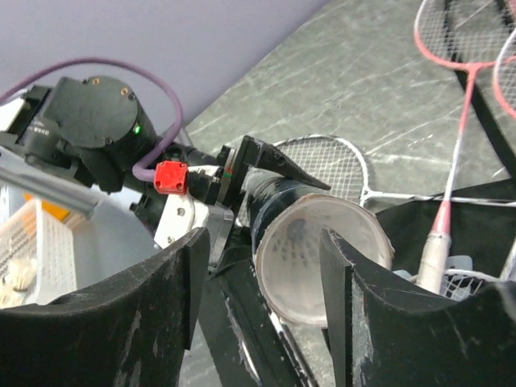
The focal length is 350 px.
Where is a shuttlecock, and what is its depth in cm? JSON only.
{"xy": [21, 274], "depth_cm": 77.3}
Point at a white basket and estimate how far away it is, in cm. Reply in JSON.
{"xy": [39, 238], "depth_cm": 68.4}
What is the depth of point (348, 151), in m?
0.551
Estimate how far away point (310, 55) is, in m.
0.689
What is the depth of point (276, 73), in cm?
71.3
